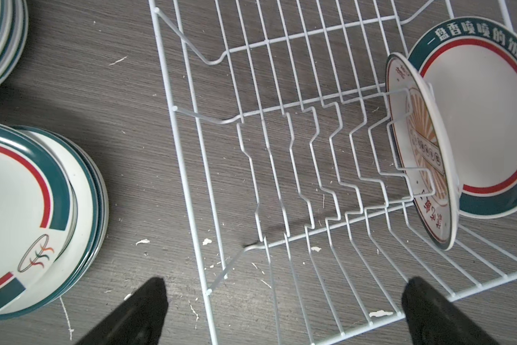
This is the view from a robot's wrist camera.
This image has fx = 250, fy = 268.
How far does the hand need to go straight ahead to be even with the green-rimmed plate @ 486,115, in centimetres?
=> 14.7
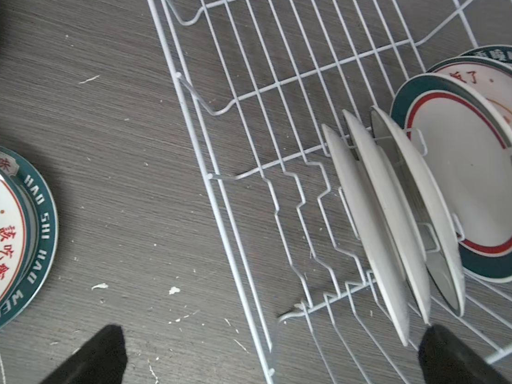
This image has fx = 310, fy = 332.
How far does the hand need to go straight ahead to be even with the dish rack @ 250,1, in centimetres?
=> 37.0
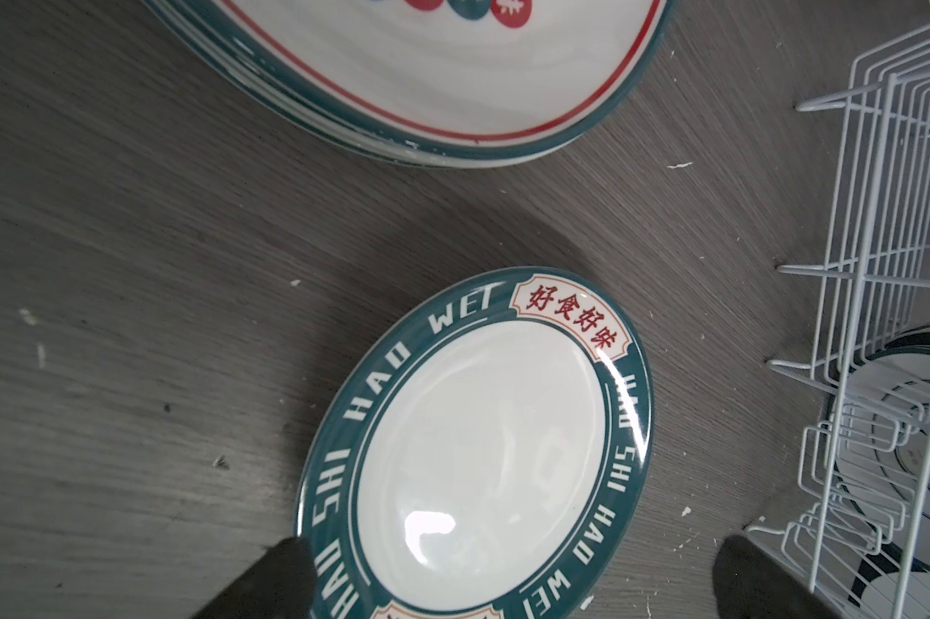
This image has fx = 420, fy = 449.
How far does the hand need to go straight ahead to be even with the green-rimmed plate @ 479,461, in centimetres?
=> 7.6
